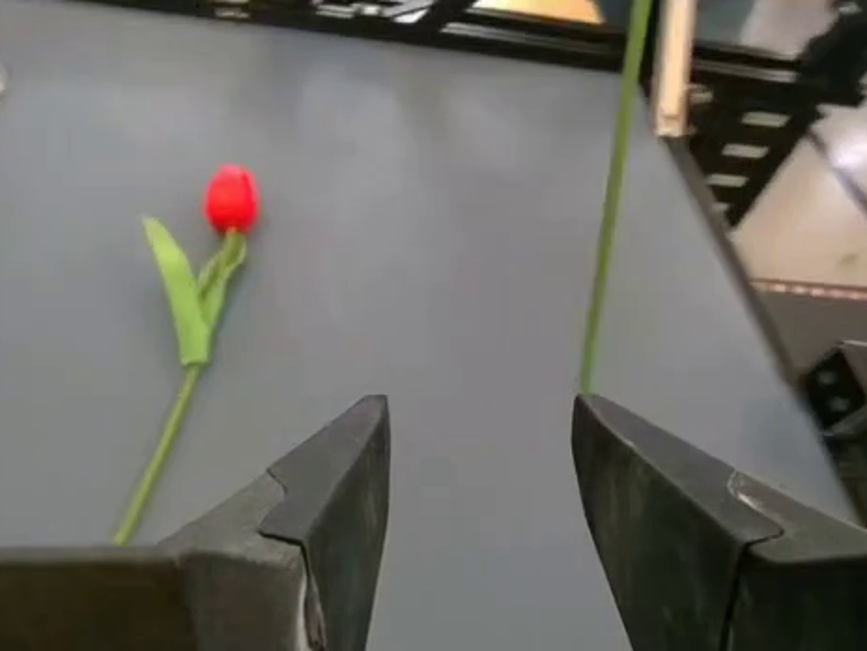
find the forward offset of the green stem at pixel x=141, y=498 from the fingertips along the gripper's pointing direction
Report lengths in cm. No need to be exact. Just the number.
13

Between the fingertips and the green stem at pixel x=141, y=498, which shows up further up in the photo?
the fingertips

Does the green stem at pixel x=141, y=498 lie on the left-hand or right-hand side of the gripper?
left

